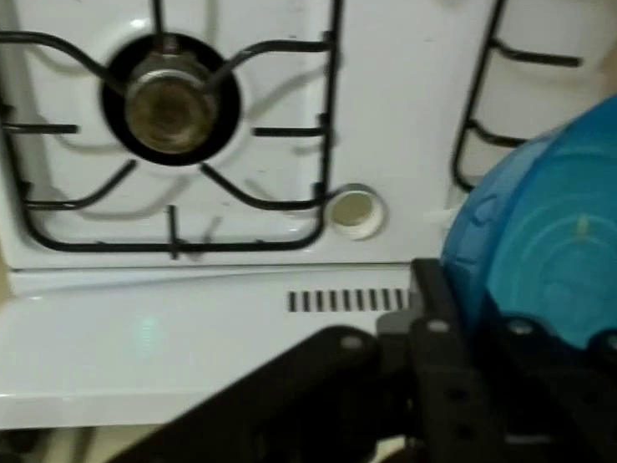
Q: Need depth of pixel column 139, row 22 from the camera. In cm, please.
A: 42.0 cm
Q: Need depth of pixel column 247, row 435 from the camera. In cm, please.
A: 9.4 cm
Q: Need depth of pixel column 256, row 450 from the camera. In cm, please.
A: 9.4 cm
